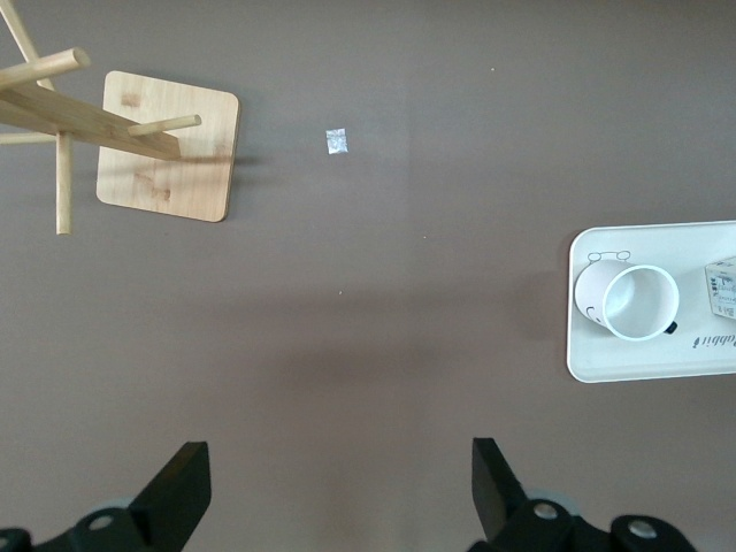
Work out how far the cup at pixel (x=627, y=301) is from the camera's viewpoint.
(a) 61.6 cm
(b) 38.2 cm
(a) 61.6 cm
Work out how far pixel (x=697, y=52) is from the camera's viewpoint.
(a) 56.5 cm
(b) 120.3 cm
(a) 56.5 cm
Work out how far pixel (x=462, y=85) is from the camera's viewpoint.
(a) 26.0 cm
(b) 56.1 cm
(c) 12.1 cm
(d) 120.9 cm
(b) 56.1 cm
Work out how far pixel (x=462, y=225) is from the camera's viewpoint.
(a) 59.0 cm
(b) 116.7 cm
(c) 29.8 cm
(a) 59.0 cm
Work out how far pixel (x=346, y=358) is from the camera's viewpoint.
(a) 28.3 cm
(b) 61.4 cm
(b) 61.4 cm
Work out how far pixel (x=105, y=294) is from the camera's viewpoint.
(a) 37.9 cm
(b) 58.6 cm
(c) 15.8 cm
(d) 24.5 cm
(b) 58.6 cm
